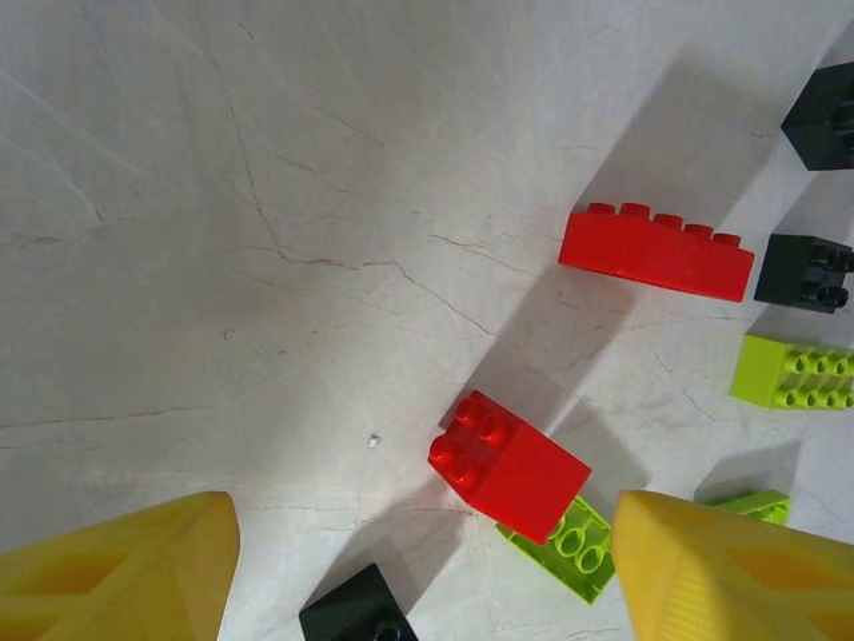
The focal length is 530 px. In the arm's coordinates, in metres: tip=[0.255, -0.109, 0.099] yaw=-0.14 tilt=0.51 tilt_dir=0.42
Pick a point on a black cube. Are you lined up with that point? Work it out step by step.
Black cube: pixel (819, 120)
Where the gripper would land: (309, 390)
Offset right in the picture ≈ 0.210 m
Offset up in the picture ≈ 0.091 m
Picture right, in the arm's axes = (cos(yaw), sin(yaw)) = (cos(-0.14), sin(-0.14)) = (0.990, -0.140)
Picture up, in the arm's axes = (-sin(yaw), cos(yaw)) = (0.140, 0.990)
Move = offset right · picture right + offset up · picture up = 0.210 · (0.990, -0.140) + 0.091 · (0.140, 0.990) = (0.221, 0.061) m
New position = tip + move = (0.255, -0.109) + (0.221, 0.061) = (0.476, -0.048) m
Length of the move = √(0.221² + 0.061²) = 0.229 m
Lined up (within 0.02 m)? 0.229 ≥ 0.02, so no
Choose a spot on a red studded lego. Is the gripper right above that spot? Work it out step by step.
Red studded lego: pixel (514, 474)
Where the gripper would land: (309, 390)
Offset right in the picture ≈ 0.056 m
Offset up in the picture ≈ -0.027 m
Picture right, in the arm's axes = (cos(yaw), sin(yaw)) = (cos(-0.14), sin(-0.14)) = (0.990, -0.140)
Picture up, in the arm's axes = (-sin(yaw), cos(yaw)) = (0.140, 0.990)
Move = offset right · picture right + offset up · picture up = 0.056 · (0.990, -0.140) + (-0.027) · (0.140, 0.990) = (0.052, -0.035) m
New position = tip + move = (0.255, -0.109) + (0.052, -0.035) = (0.307, -0.144) m
Length of the move = √(0.052² + (-0.035)²) = 0.063 m
Lined up (within 0.02 m)? 0.063 ≥ 0.02, so no
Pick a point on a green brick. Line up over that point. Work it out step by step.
Green brick: pixel (574, 554)
Where the gripper would land: (309, 390)
Offset right in the picture ≈ 0.103 m
Offset up in the picture ≈ -0.083 m
Picture right, in the arm's axes = (cos(yaw), sin(yaw)) = (cos(-0.14), sin(-0.14)) = (0.990, -0.140)
Picture up, in the arm's axes = (-sin(yaw), cos(yaw)) = (0.140, 0.990)
Move = offset right · picture right + offset up · picture up = 0.103 · (0.990, -0.140) + (-0.083) · (0.140, 0.990) = (0.090, -0.097) m
New position = tip + move = (0.255, -0.109) + (0.090, -0.097) = (0.345, -0.206) m
Length of the move = √(0.090² + (-0.097)²) = 0.132 m
Lined up before moving (within 0.02 m)? 0.132 ≥ 0.02, so no
